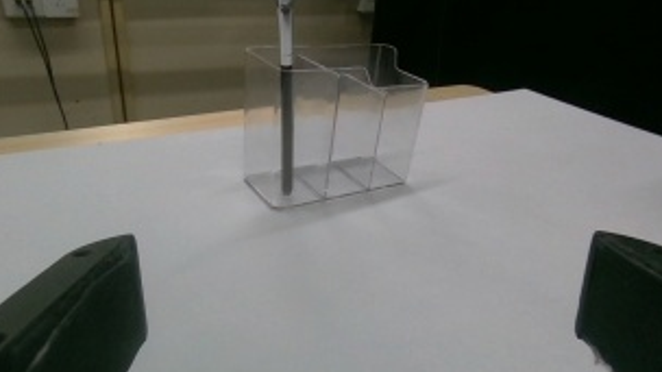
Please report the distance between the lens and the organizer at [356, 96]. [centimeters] 32.1 centimetres
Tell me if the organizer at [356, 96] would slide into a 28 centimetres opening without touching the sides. yes
